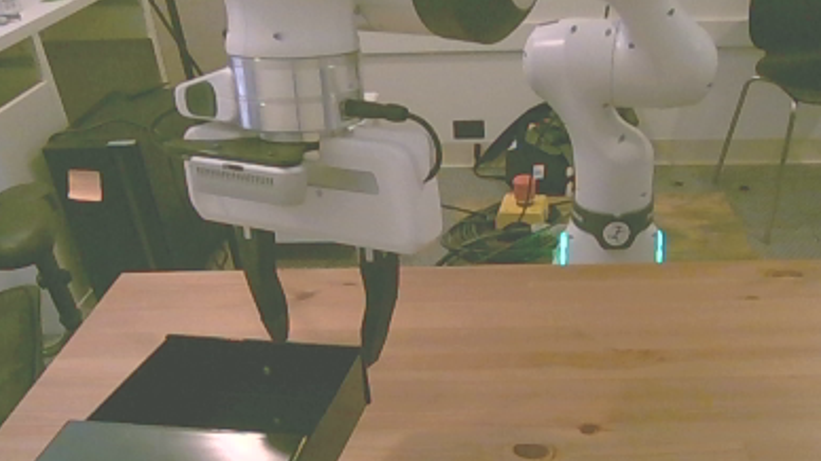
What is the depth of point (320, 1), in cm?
50.4
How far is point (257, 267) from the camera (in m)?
0.622
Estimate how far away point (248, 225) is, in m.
0.609
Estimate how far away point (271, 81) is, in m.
0.512
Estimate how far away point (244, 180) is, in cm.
58.5
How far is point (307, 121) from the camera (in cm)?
52.5
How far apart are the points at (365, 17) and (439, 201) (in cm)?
14.0
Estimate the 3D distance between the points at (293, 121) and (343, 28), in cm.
6.7
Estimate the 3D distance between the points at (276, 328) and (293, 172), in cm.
13.7
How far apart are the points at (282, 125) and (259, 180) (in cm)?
6.8
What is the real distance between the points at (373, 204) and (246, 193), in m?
0.107
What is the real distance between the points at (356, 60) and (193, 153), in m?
0.145
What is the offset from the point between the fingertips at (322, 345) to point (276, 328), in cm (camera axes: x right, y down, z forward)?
-3.8, -1.3, 0.7
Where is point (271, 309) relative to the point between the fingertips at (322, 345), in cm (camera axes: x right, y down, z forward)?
-3.9, -2.8, -0.2
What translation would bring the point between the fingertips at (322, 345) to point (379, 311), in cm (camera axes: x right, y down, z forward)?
4.9, -2.5, -3.9
